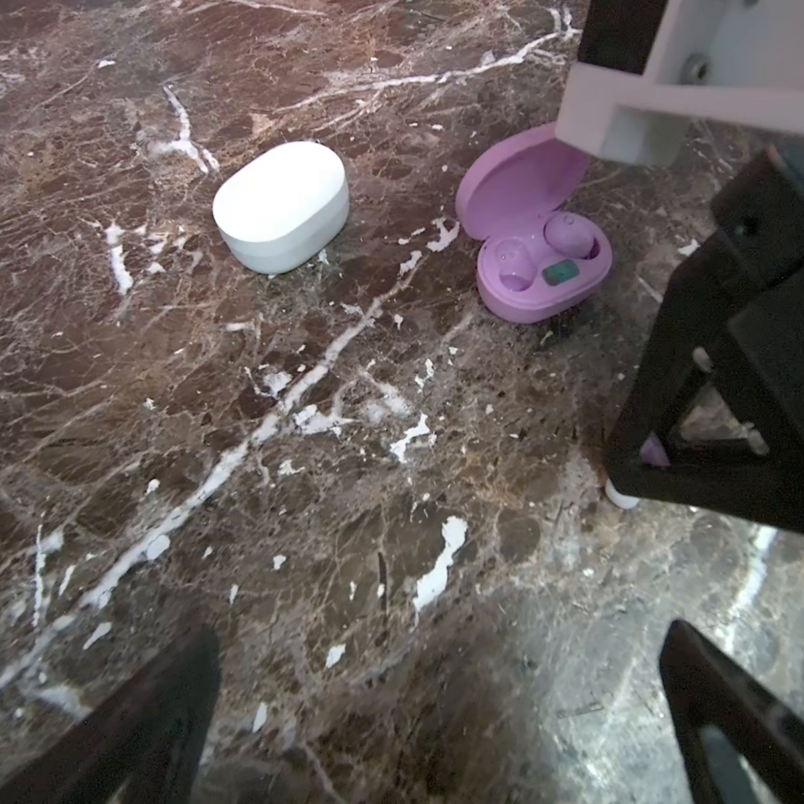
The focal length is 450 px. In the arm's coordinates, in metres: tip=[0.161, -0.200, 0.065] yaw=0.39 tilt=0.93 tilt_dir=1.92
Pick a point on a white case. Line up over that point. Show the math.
White case: at (281, 205)
Going straight down, the gripper lands at: (421, 642)
Error right in the picture ≈ -0.060 m
Error up in the picture ≈ 0.149 m
Picture right, in the arm's axes = (cos(yaw), sin(yaw)) = (cos(0.39), sin(0.39)) = (0.925, 0.380)
Picture up, in the arm's axes = (-sin(yaw), cos(yaw)) = (-0.380, 0.925)
Move = error right · picture right + error up · picture up = -0.060 · (0.925, 0.380) + 0.149 · (-0.380, 0.925) = (-0.112, 0.115) m
Goal = tip + move = (0.161, -0.200) + (-0.112, 0.115) = (0.049, -0.085) m
Distance to move = √((-0.112)² + 0.115²) = 0.161 m
Lined up already (within 0.02 m)? 0.161 ≥ 0.02, so no
